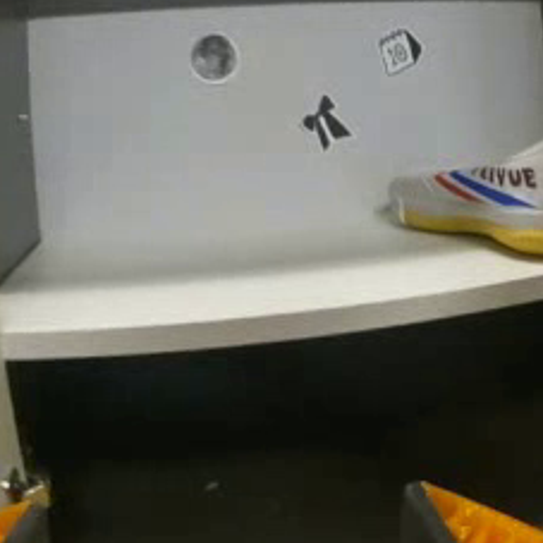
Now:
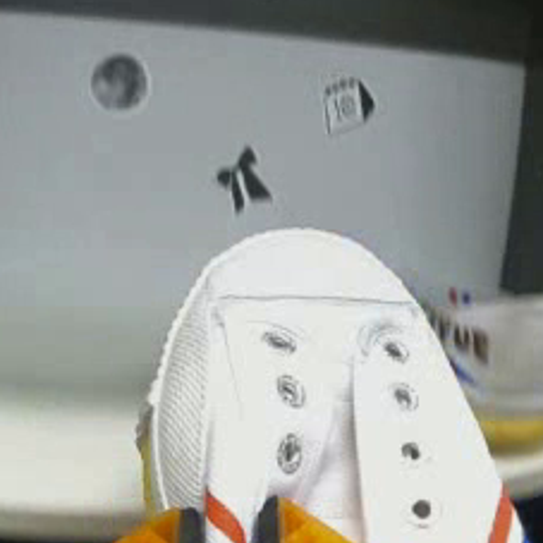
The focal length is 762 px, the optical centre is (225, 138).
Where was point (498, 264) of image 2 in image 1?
out of view
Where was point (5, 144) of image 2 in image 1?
[137, 114]
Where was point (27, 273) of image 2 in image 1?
[169, 216]
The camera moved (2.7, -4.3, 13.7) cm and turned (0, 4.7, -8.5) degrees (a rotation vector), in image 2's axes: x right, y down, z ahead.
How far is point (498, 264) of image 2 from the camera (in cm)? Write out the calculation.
In image 1: out of view, so can't triangulate
Depth by eye: about 60.1 cm
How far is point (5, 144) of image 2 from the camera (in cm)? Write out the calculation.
In image 1: (137, 114)
Lens distortion: too large to triangulate
Depth by eye: about 51.4 cm
